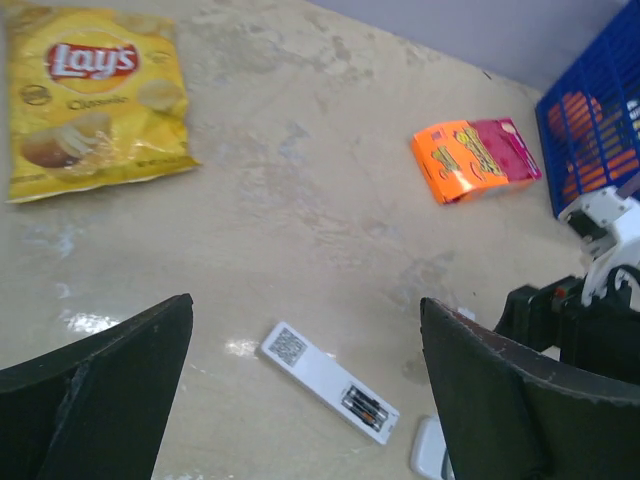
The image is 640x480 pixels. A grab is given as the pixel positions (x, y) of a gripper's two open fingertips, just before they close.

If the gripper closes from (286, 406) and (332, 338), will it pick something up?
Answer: Yes

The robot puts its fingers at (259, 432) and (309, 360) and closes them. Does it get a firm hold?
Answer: No

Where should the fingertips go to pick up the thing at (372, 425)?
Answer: [[310, 410], [342, 359]]

